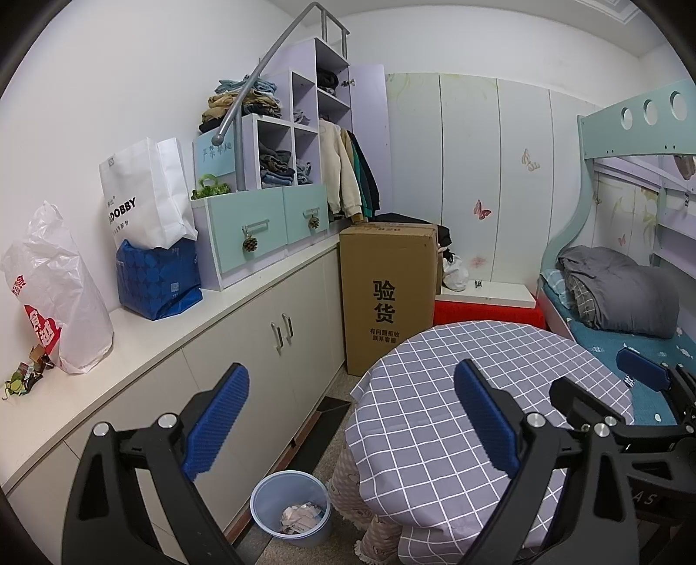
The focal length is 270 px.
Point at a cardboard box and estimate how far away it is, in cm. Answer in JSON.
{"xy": [388, 300], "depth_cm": 127.9}
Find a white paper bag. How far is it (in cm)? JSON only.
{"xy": [143, 195], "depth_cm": 51.9}
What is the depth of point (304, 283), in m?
1.051
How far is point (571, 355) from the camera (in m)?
0.460
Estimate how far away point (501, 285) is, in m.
1.653
